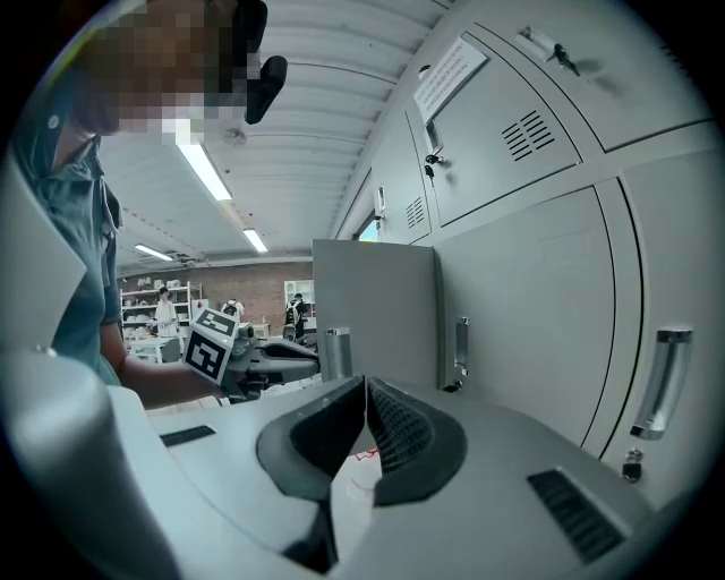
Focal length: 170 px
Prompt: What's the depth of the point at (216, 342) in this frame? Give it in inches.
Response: It's roughly 6.4 inches from the lens.

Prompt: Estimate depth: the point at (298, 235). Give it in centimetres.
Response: Looks like 399.9 centimetres.

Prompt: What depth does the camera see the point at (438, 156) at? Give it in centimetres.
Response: Close to 30.0 centimetres.

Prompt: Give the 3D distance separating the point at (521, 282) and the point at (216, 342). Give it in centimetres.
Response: Estimated: 39.8 centimetres.

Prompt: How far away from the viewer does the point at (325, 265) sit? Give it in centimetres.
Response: 27.9 centimetres.

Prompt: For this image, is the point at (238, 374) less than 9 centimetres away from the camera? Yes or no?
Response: No.

